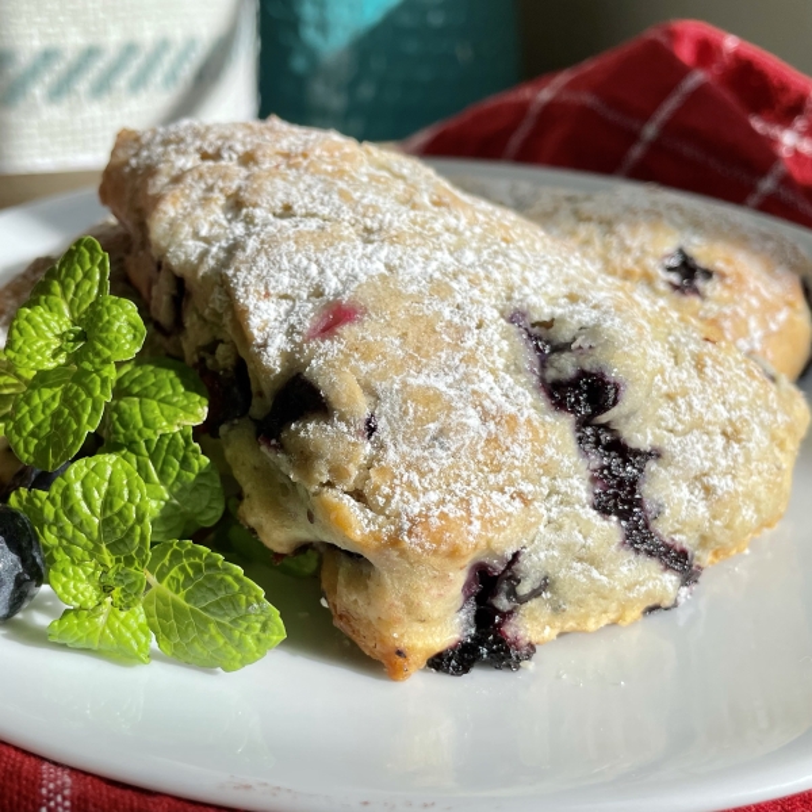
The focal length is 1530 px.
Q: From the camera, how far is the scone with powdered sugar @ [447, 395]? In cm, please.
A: 18.5 centimetres.
